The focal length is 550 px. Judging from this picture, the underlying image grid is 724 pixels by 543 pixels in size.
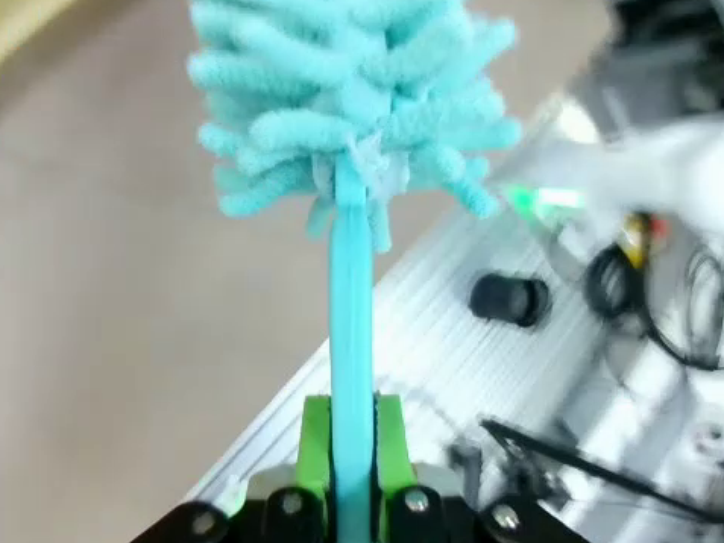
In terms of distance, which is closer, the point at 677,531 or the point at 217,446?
the point at 217,446

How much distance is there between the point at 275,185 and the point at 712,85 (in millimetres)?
2445

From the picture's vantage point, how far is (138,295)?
492mm

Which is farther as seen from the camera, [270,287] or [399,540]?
[270,287]

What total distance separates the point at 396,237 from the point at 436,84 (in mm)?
483

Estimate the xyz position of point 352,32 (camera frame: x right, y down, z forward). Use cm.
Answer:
(-0.1, -5.4, 11.7)

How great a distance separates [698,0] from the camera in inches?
66.11

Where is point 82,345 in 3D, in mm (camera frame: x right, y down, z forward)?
(-263, 70, 470)

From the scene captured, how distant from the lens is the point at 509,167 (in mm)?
854

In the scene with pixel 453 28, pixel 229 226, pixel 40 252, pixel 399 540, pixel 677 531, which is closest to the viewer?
pixel 399 540

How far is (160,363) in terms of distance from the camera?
506mm

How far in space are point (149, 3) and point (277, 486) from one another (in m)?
0.511

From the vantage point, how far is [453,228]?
815 millimetres

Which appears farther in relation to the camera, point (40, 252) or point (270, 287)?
point (270, 287)

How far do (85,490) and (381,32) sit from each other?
53.2 centimetres

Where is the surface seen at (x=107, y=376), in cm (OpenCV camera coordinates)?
(-24.4, 10.2, 48.2)

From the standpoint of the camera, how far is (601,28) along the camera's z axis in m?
0.743

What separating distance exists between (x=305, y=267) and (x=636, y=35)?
197.6cm

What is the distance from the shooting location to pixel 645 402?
90.9 centimetres

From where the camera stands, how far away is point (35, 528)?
0.451m

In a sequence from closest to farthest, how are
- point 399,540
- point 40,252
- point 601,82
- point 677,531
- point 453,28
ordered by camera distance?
point 399,540 → point 453,28 → point 40,252 → point 677,531 → point 601,82

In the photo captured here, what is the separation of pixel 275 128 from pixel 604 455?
953 mm

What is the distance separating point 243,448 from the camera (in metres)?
0.692
